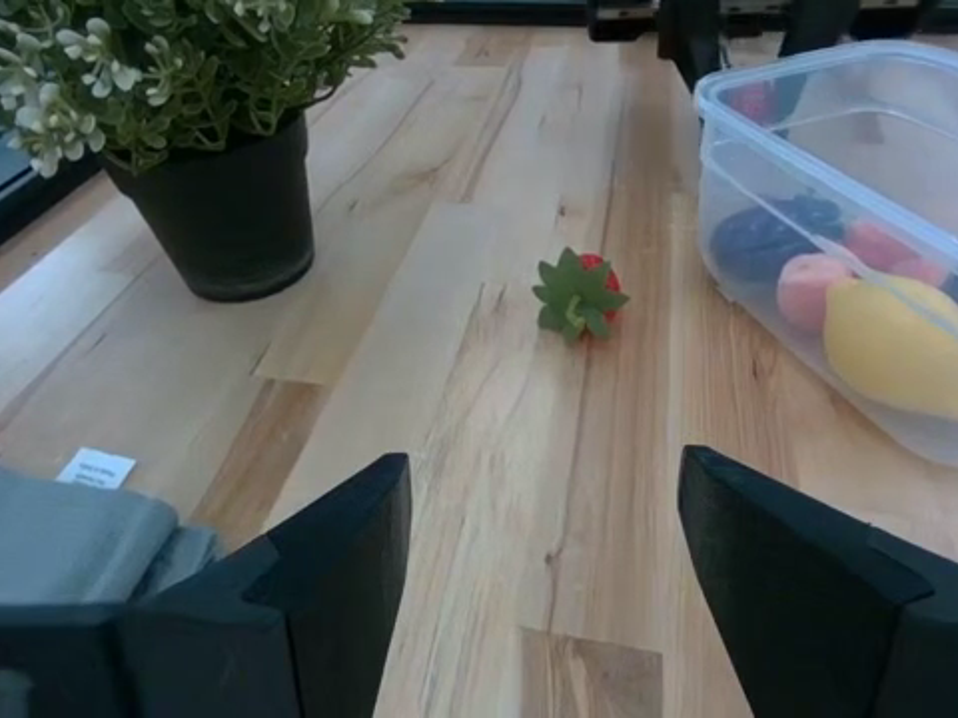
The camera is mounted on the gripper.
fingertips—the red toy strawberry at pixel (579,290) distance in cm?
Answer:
16.4 cm
